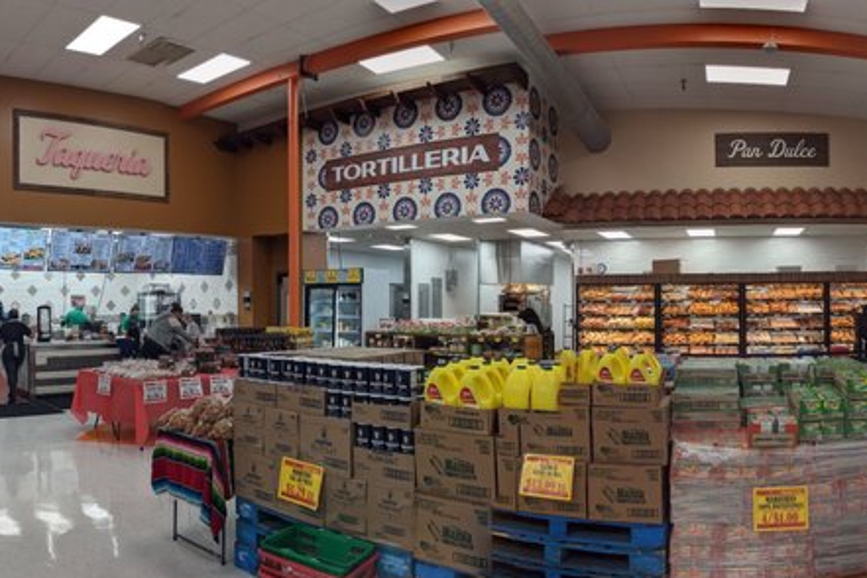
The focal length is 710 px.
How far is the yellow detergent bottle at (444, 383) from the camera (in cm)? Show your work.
Endpoints: (443, 366), (443, 404)
Physical size ≈ 18.2 cm
Size in pixels = 404 − 366 = 38 px
Depth = focal length × physical size / size in pixels = 710 × 18.2 / 38 = 340.1 cm
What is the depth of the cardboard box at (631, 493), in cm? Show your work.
Endpoints: (586, 493), (666, 493)
Physical size ≈ 36.8 cm
Size in pixels = 666 − 586 = 80 px
Depth = focal length × physical size / size in pixels = 710 × 36.8 / 80 = 326.6 cm
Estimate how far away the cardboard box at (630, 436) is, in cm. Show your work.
Endpoints: (591, 437), (670, 437)
Physical size ≈ 36.1 cm
Size in pixels = 670 − 591 = 79 px
Depth = focal length × physical size / size in pixels = 710 × 36.1 / 79 = 324.4 cm
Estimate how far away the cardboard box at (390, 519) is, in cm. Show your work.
Endpoints: (394, 481), (394, 546)
Physical size ≈ 30.6 cm
Size in pixels = 546 − 481 = 65 px
Depth = focal length × physical size / size in pixels = 710 × 30.6 / 65 = 334.2 cm
